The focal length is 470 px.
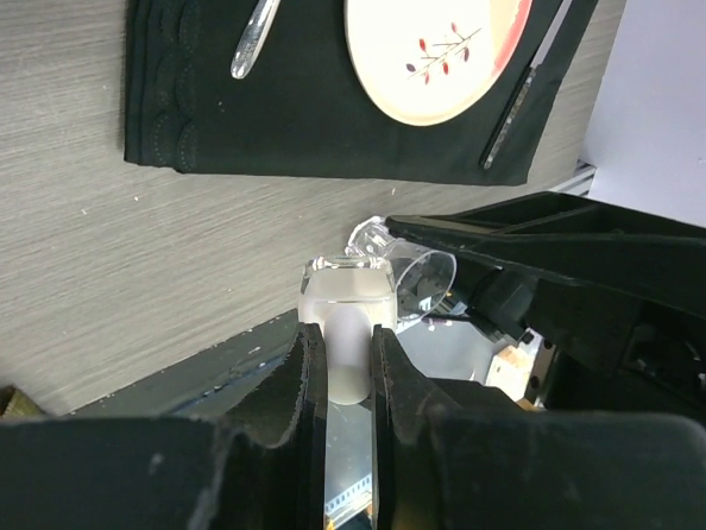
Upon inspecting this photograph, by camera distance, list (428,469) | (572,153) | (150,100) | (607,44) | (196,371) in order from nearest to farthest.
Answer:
(428,469) → (150,100) → (196,371) → (607,44) → (572,153)

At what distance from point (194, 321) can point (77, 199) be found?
15.3 cm

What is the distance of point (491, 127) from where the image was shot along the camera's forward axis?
513 mm

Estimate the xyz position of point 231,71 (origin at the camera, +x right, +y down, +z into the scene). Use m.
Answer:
(-0.083, -0.132, 0.320)

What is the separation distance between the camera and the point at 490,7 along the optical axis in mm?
417

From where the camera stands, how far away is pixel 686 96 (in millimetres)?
579

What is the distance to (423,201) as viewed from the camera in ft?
1.73

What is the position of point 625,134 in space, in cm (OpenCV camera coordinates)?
(39.0, -18.6, 65.8)

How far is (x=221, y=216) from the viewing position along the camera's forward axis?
1.264 feet

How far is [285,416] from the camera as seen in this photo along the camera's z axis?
0.232 feet

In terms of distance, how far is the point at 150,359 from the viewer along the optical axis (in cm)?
41.8

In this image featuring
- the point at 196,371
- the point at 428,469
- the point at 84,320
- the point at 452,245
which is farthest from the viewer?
the point at 196,371

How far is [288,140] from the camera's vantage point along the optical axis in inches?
14.65

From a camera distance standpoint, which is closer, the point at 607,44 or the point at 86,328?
the point at 86,328

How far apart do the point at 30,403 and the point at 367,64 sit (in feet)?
1.24

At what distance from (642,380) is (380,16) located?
1.034 feet

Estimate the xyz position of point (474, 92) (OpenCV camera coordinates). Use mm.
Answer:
(120, -170, 456)

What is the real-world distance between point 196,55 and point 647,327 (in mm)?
293

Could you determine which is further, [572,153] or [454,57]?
[572,153]

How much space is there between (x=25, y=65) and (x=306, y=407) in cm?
28.7

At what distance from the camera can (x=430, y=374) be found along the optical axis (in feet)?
2.53

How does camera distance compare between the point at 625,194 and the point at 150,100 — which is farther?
the point at 625,194

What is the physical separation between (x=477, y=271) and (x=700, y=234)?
0.992ft
